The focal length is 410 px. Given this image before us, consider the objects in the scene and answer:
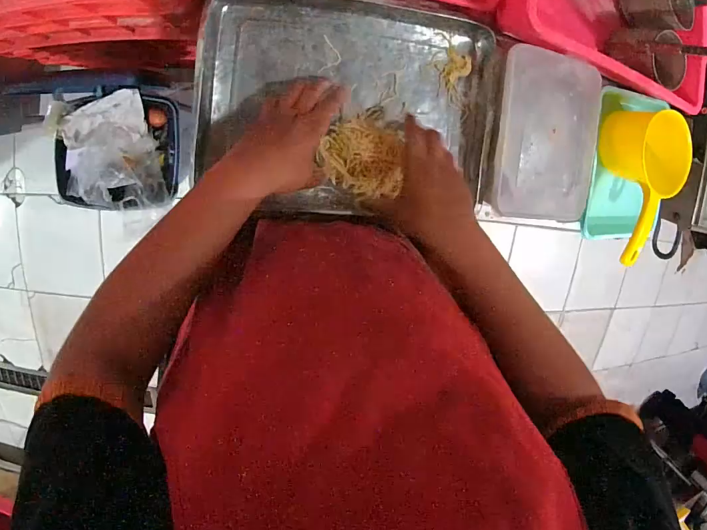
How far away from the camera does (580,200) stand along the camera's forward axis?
55.1cm

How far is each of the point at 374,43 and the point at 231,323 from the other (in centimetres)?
39.2

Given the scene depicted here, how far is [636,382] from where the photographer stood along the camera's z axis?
2.204 meters

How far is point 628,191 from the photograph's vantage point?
639mm

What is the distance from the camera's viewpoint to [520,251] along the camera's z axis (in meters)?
1.659

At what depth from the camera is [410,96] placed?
0.512 meters

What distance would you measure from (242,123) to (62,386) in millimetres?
371

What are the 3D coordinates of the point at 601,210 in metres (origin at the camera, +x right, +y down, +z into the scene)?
(0.441, -0.093, 0.633)

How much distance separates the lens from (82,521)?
0.788 ft

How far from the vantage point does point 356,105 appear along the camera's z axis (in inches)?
19.89

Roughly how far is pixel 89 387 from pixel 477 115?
0.543 meters

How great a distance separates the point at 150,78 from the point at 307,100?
0.576m

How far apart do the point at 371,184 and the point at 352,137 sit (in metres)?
0.065

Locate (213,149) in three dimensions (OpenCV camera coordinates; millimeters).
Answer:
(-179, -144, 486)

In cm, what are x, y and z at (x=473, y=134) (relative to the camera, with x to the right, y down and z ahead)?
(16.4, -17.8, 52.8)

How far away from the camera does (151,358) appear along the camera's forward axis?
0.309 metres

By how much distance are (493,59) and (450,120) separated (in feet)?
0.352

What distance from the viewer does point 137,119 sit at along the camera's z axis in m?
0.805
